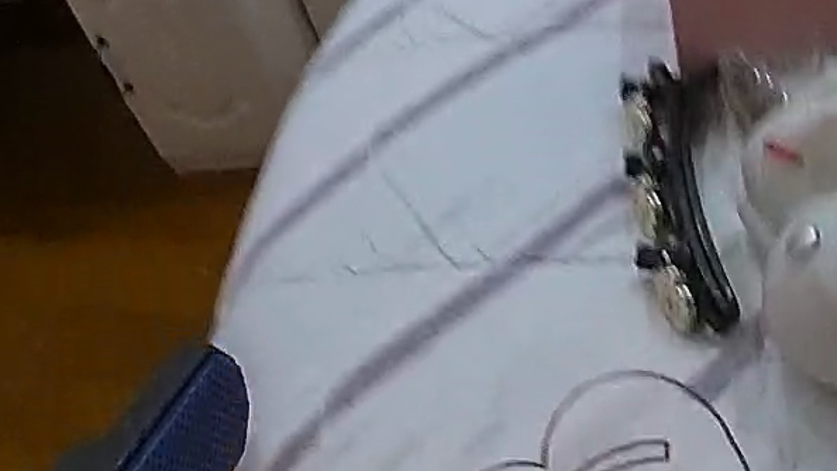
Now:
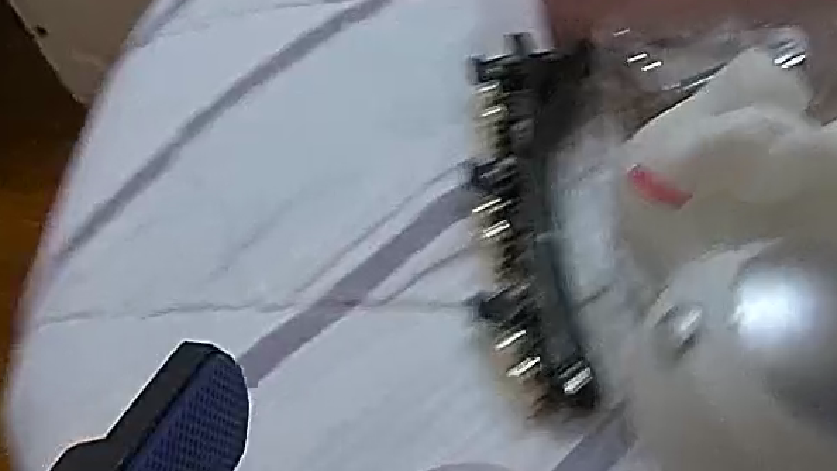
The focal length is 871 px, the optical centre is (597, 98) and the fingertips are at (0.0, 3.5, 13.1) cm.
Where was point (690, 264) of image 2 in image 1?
[807, 203]
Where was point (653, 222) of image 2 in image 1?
[777, 180]
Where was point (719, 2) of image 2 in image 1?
[811, 36]
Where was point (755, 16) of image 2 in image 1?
out of view
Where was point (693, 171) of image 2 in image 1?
[806, 142]
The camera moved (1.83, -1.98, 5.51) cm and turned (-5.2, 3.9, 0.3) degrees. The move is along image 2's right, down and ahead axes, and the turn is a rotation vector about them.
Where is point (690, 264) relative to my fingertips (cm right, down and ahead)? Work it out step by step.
Match in image 1: (807, 203)
Lens distortion: small
With the camera's turn undone = (807, 203) rotated by (5.2, -3.9, -0.3) degrees = (744, 122)
Shift in y = 122 − 264 = -142 px
Pixels from centre = 122 − 98 = 24 px
Depth = (focal length × move down − pixels from centre × move ahead) ÷ shift = (871 × (-1.98) − 24 × 5.51) ÷ (-142) = (-1724.58 − 132.24) ÷ (-142) = -1856.82 ÷ (-142) = 13.1 cm
Right of the camera = (x − centre x) × depth ÷ focal length = (690 − 597) × 13.1 ÷ 871 = 1.4 cm
Down from the camera = (y − centre y) × depth ÷ focal length = (264 − 98) × 13.1 ÷ 871 = 2.5 cm
From the fingertips = (right, down, depth) − fingertips = (1.4, 2.5, 13.1) − (0.0, 3.5, 13.1) = (1.4, -1.0, 0.0) cm
If I closed now, would that point be between the fingertips? yes
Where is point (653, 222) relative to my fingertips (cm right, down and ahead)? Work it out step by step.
Match in image 1: (777, 180)
Lens distortion: small
With the camera's turn undone = (777, 180) rotated by (5.2, -3.9, -0.3) degrees = (715, 99)
Shift in y = 99 − 222 = -123 px
Pixels from centre = 99 − 98 = 1 px
Depth = (focal length × move down − pixels from centre × move ahead) ÷ shift = (871 × (-1.98) − 1 × 5.51) ÷ (-123) = (-1724.58 − 5.51) ÷ (-123) = -1730.09 ÷ (-123) = 14.1 cm
Right of the camera = (x − centre x) × depth ÷ focal length = (653 − 597) × 14.1 ÷ 871 = 0.9 cm
Down from the camera = (y − centre y) × depth ÷ focal length = (222 − 98) × 14.1 ÷ 871 = 2.0 cm
From the fingertips = (right, down, depth) − fingertips = (0.9, 2.0, 14.1) − (0.0, 3.5, 13.1) = (0.9, -1.5, 1.0) cm
If I closed now, would that point be between the fingertips? maybe
